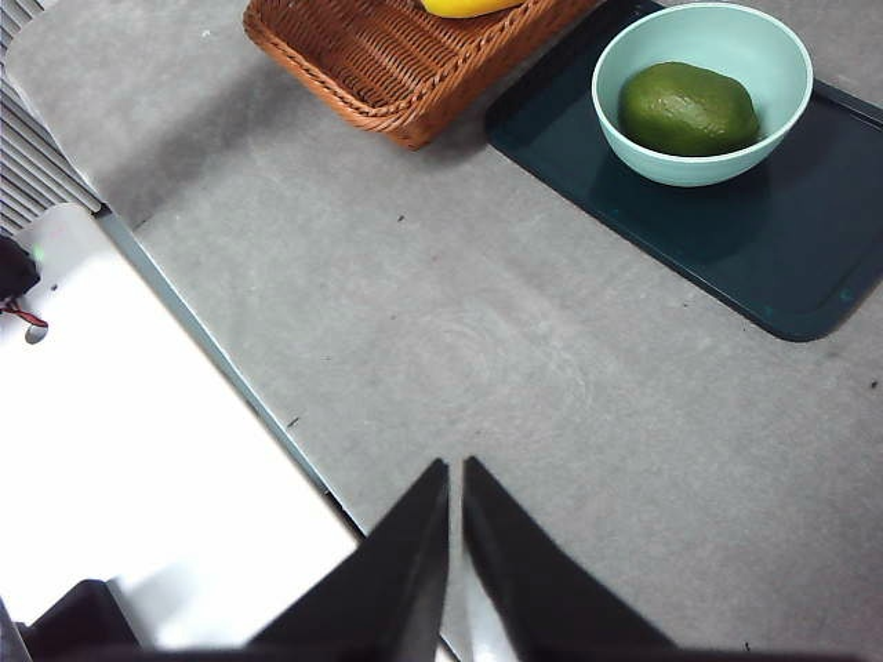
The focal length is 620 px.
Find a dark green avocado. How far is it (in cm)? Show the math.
Pixel: (686, 109)
Edges: (618, 101), (758, 119)
Apparent size = sqrt((758 - 618)^2 + (119 - 101)^2) = 141 px
True size: about 8.1 cm
Distance = focal length * true size / apparent size = 620 * 8.1 / 141 = 35.6 cm
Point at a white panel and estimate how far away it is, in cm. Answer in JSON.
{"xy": [152, 482], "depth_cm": 39.3}
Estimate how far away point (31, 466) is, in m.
0.417
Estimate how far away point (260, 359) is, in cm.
41.5
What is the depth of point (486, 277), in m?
0.403
